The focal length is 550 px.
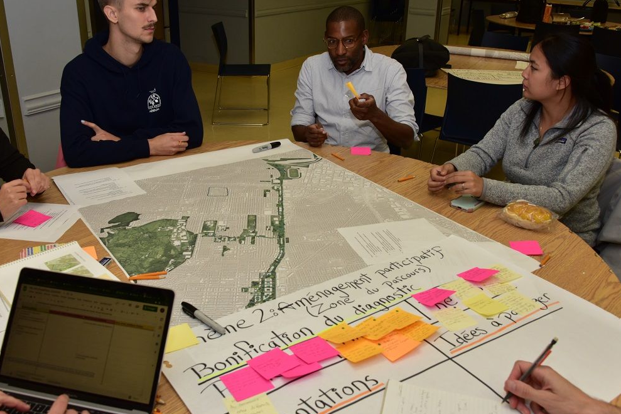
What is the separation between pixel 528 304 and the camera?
4.32ft

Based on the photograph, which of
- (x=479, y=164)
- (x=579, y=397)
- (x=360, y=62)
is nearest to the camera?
(x=579, y=397)

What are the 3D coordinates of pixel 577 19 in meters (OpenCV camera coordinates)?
(3.26, -2.29, 6.67)

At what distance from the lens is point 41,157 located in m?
3.25

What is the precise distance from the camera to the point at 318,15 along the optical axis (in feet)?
26.2

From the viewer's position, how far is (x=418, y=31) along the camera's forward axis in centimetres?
686

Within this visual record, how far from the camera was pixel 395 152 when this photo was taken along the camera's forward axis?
307 centimetres

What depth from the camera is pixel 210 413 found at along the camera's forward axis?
987 millimetres

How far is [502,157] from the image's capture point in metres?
2.25

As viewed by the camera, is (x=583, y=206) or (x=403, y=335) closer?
(x=403, y=335)

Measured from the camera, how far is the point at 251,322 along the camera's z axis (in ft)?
4.03

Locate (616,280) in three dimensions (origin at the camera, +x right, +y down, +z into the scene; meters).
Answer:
(0.81, 0.19, 1.45)

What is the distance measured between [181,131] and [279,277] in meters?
1.25

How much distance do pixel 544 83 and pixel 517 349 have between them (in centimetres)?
121

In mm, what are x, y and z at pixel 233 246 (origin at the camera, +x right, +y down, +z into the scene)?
(-217, 111, 1542)

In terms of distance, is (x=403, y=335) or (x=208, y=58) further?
(x=208, y=58)

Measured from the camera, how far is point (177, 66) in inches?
98.8

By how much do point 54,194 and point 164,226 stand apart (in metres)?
0.50

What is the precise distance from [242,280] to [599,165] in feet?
4.28

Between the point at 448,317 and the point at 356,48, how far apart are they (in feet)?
5.43

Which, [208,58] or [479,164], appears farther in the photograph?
[208,58]

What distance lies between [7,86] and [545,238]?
2797mm

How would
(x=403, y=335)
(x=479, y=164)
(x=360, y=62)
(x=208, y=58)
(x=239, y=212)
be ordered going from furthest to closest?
(x=208, y=58) > (x=360, y=62) > (x=479, y=164) > (x=239, y=212) > (x=403, y=335)
